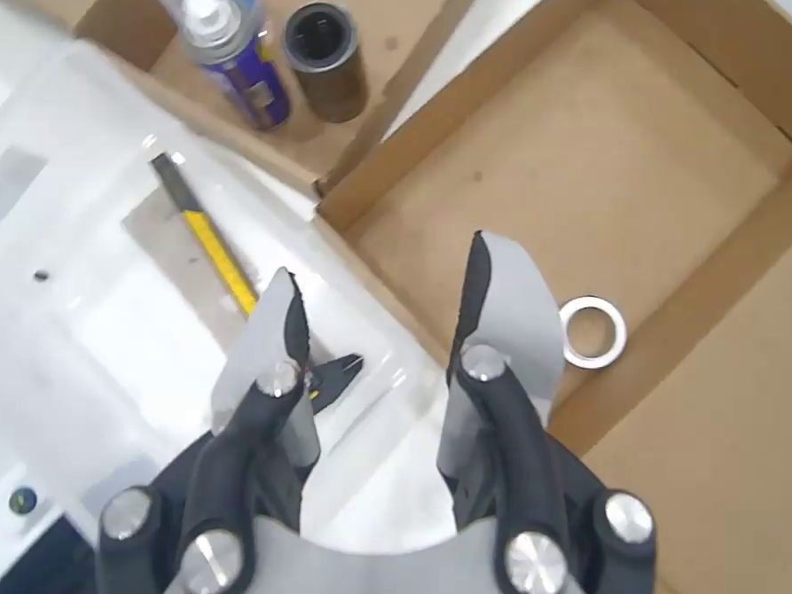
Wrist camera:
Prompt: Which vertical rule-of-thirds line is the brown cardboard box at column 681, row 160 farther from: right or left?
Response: left

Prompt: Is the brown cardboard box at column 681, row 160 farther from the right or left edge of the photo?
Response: left

